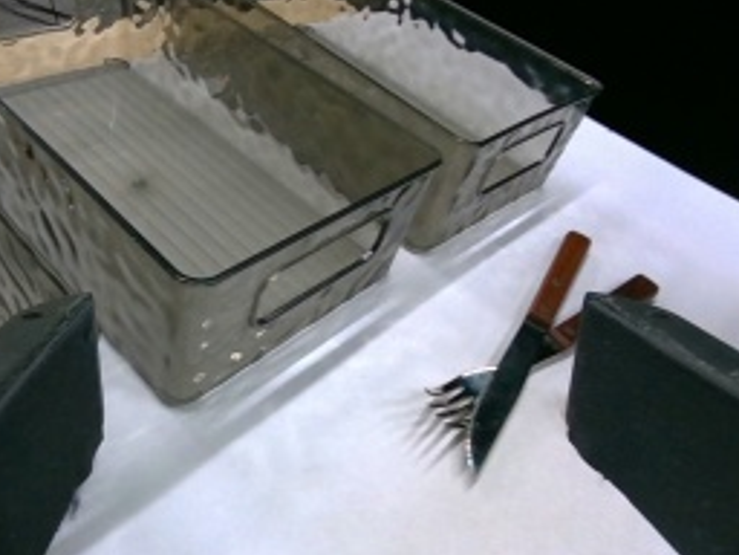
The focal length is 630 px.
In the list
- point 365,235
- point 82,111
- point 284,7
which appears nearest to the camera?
point 365,235

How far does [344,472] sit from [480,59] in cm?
32.7

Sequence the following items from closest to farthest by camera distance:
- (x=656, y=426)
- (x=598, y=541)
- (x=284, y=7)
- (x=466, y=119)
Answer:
(x=656, y=426)
(x=598, y=541)
(x=466, y=119)
(x=284, y=7)

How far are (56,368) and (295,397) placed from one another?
0.200 meters

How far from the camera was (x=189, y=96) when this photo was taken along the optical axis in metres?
0.403

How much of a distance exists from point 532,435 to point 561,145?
210 millimetres

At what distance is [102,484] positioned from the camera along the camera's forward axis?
21.7 cm

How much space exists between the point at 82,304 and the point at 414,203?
230 millimetres

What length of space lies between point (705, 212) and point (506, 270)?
21.1cm

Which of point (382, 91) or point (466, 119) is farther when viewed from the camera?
point (466, 119)

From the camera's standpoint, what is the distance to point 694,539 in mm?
80

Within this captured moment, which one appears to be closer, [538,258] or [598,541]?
[598,541]

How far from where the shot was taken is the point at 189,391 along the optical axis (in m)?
0.244

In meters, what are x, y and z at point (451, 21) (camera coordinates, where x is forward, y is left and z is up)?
(0.467, -0.058, 0.185)

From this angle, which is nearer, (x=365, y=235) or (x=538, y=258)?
(x=365, y=235)

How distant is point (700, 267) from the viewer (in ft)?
1.451

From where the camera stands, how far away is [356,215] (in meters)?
0.256

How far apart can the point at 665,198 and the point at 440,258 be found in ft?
0.740

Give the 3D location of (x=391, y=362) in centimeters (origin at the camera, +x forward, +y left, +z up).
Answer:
(30.3, -0.9, -4.1)

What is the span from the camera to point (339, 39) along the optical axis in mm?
536

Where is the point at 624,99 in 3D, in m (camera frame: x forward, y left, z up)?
(0.896, -0.340, 0.240)

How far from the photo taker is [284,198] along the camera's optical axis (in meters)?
0.368

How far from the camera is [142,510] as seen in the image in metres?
0.216
